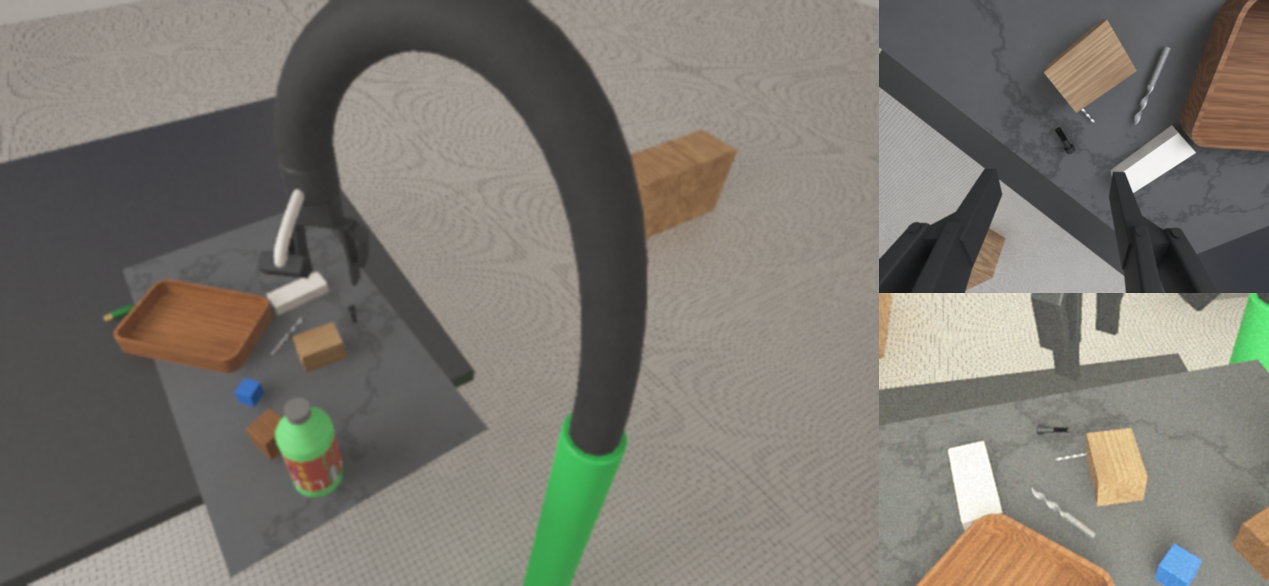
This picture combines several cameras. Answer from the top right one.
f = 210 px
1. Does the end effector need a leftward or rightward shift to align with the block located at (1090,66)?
right
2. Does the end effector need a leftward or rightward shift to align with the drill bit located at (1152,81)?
right
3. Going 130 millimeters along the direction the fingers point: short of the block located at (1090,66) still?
nope
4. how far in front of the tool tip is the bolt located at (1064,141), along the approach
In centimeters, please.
12.3 centimeters
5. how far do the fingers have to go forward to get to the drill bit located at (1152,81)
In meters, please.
0.125 meters
